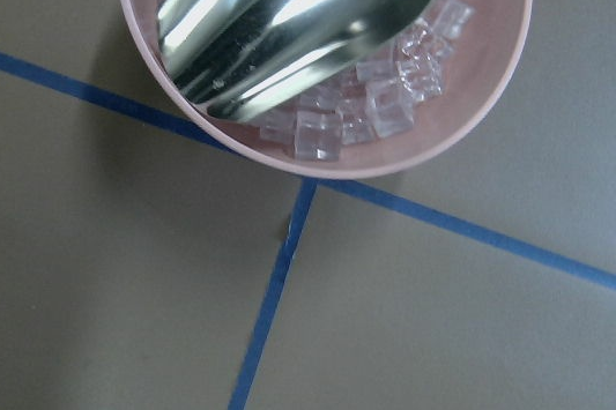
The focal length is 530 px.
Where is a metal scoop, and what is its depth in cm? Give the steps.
Pixel: (281, 4)
Edges: (158, 21), (410, 21)
Span in pixels = 410 - 158 = 252 px
Actual span: about 12.0 cm
Distance from the camera = focal length * actual span / span in pixels = 530 * 12.0 / 252 = 25.2 cm
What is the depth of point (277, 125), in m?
0.29
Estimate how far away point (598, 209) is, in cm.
37.7
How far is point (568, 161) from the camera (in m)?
0.37
